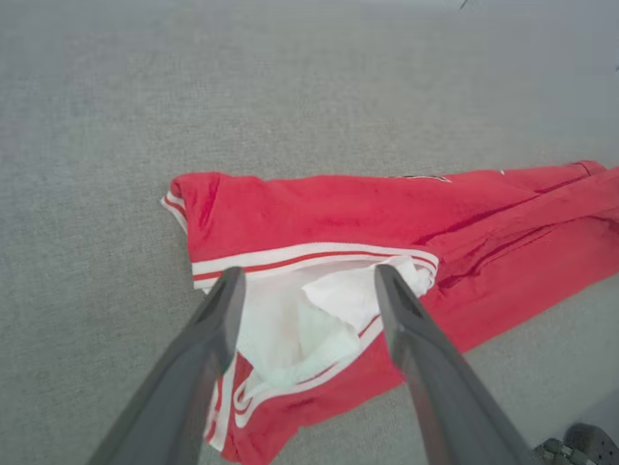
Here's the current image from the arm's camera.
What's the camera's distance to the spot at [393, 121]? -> 0.302 metres
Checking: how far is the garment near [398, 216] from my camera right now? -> 0.253 metres
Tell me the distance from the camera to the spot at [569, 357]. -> 0.308 metres
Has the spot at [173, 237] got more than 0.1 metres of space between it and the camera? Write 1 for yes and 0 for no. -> 1
